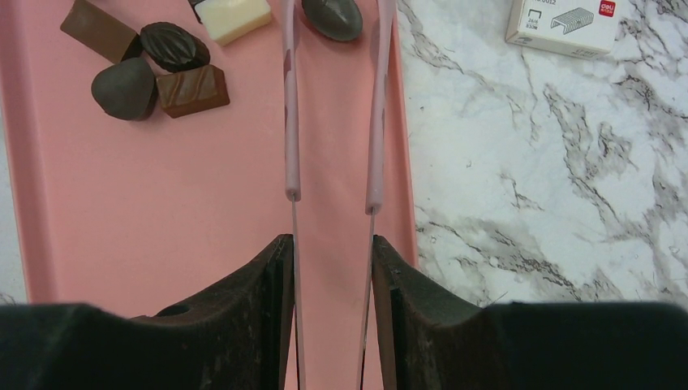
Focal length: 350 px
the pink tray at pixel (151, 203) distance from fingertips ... 12.5 centimeters
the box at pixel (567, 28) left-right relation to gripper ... Right
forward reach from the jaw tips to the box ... 11.5 centimeters
